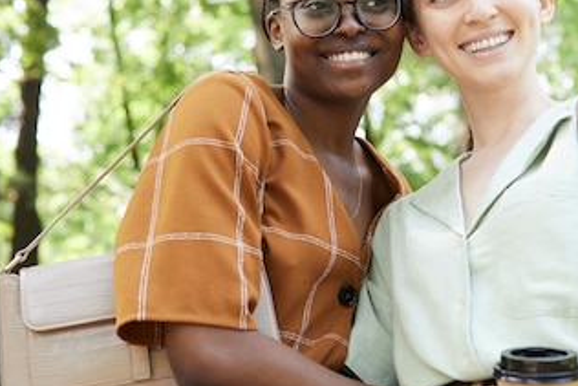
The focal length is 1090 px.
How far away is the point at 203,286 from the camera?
2239mm

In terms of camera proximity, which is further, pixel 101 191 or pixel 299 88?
pixel 101 191

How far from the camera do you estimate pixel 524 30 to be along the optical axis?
2.36m

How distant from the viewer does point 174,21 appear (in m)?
17.1

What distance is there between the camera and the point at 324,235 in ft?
8.23

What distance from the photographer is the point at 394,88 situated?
17.7m

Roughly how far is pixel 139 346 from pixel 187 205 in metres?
0.34

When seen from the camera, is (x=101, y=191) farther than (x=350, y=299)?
Yes

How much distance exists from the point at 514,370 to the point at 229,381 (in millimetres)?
657

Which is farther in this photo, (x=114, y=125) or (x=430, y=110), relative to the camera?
(x=114, y=125)

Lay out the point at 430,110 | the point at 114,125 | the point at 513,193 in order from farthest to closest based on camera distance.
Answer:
the point at 114,125 → the point at 430,110 → the point at 513,193

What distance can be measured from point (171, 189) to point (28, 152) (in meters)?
16.7

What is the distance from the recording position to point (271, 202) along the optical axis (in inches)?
97.8

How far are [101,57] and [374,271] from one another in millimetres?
18652

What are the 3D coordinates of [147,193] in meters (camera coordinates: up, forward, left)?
(0.00, 2.35, 0.30)

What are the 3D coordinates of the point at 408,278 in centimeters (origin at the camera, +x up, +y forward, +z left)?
(-18, 233, -26)

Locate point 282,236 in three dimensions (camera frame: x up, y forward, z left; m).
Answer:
(-0.10, 2.45, 0.01)

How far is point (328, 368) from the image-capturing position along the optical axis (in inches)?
93.1

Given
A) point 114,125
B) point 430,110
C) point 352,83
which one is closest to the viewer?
point 352,83

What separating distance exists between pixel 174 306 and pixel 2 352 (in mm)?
499

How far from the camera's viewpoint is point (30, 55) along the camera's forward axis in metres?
11.2

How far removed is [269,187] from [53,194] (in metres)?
23.1

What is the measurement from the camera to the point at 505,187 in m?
2.18
